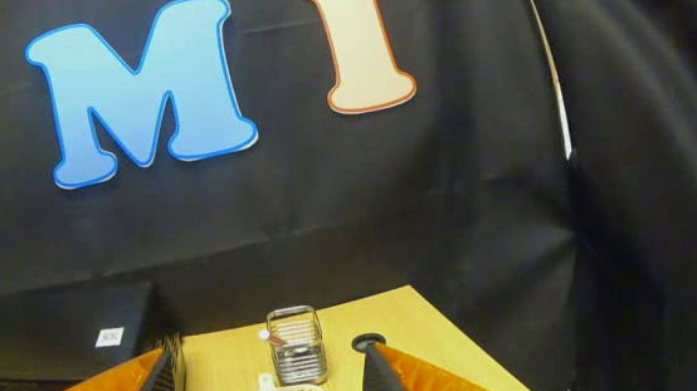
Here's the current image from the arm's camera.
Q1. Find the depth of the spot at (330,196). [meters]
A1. Around 0.684 m

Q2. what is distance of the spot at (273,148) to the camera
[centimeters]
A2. Around 63.3 cm

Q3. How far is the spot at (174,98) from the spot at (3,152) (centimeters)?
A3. Around 31.4 cm

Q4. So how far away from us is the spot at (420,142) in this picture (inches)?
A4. Around 28.4 in

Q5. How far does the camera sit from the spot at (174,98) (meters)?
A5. Around 0.557 m

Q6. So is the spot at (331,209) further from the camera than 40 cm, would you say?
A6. Yep

